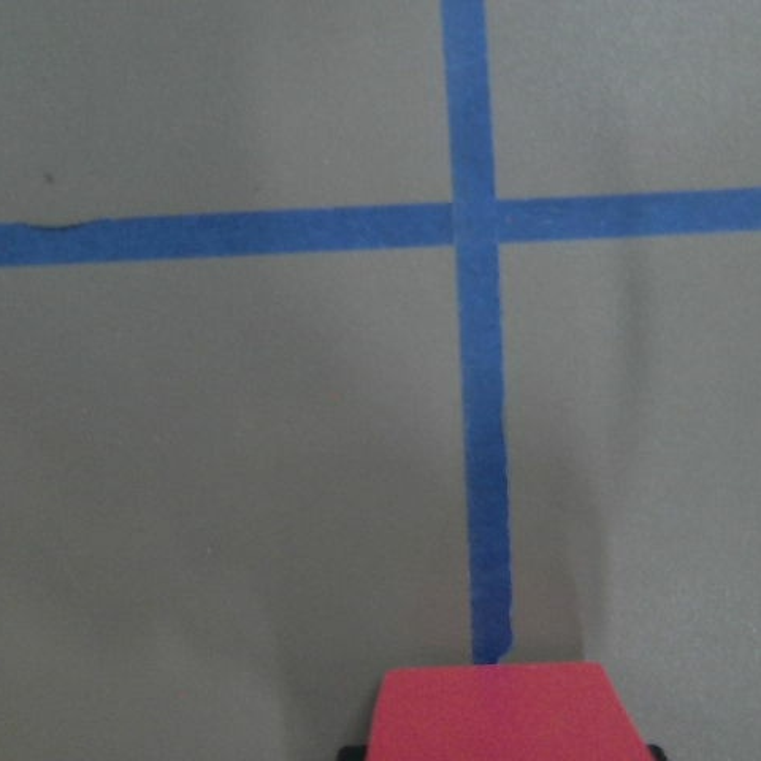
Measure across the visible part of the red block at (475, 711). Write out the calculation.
Actual size ≈ 4.9 cm
Endpoints: (376, 711), (623, 711)
Size in pixels = 623 - 376 = 247 px
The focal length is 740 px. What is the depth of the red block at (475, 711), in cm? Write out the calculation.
Depth = focal length × actual size / size in pixels = 740 × 4.9 / 247 = 14.7 cm
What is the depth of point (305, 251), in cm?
17.0
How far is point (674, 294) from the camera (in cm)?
17.2
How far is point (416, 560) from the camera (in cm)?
17.4
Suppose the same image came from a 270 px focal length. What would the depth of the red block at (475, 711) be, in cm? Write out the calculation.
Depth = focal length × actual size / size in pixels = 270 × 4.9 / 247 = 5.4 cm
